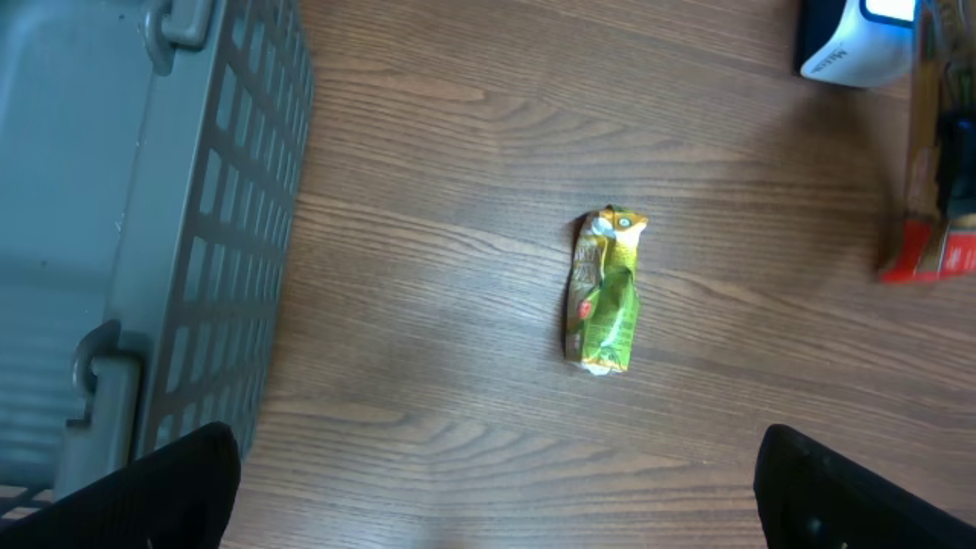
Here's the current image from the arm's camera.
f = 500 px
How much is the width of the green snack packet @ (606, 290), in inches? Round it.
2 inches

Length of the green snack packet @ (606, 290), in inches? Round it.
5 inches

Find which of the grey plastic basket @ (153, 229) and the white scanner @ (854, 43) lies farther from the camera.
the white scanner

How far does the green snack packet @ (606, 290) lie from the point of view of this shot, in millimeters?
392 millimeters

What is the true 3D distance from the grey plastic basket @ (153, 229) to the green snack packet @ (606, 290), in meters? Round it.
0.31 meters

